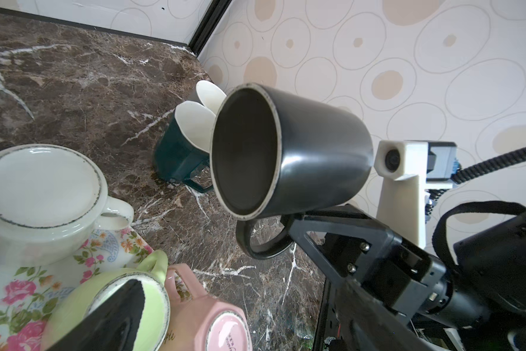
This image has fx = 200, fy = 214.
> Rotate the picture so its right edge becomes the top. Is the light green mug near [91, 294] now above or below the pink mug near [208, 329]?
below
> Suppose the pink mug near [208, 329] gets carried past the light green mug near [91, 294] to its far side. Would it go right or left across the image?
left
